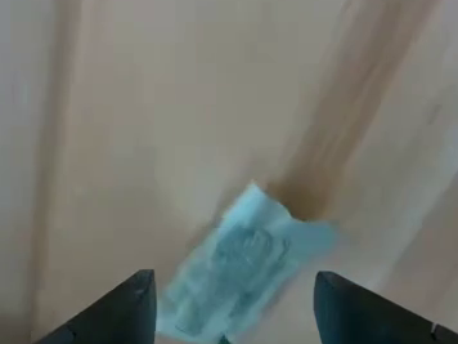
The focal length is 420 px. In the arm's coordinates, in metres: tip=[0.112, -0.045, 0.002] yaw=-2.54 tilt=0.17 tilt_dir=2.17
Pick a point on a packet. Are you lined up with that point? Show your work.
Packet: pixel (238, 267)
Going straight down, the gripper lands at: (235, 268)
Offset right in the image ≈ 0.001 m
Offset up in the image ≈ 0.001 m
Image right, in the arm's axes = (cos(yaw), sin(yaw)) = (cos(-2.54), sin(-2.54)) = (-0.824, -0.566)
Image up, in the arm's axes = (-sin(yaw), cos(yaw)) = (0.566, -0.824)
Move = offset right × image right + offset up × image up = 0.001 × (-0.824, -0.566) + 0.001 × (0.566, -0.824) = (0.000, -0.001) m
New position = tip + move = (0.112, -0.045) + (0.000, -0.001) = (0.112, -0.046) m
Distance to move = √(0.000² + (-0.001)²) = 0.001 m
Lined up (within 0.02 m)? 0.001 < 0.02, so yes
